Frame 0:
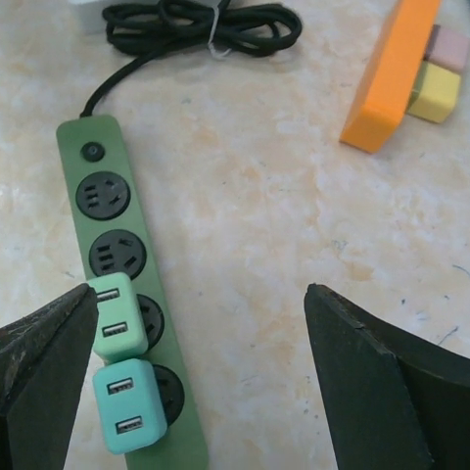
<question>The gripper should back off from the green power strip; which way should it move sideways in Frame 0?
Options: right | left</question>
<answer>right</answer>
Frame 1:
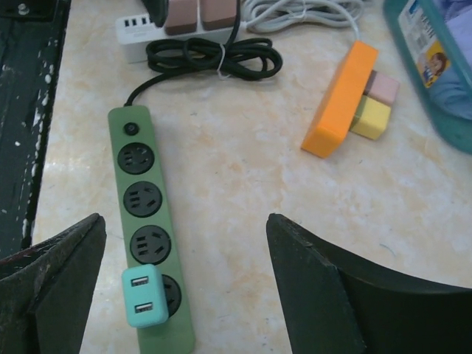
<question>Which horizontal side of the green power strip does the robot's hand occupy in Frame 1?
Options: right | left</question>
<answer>right</answer>
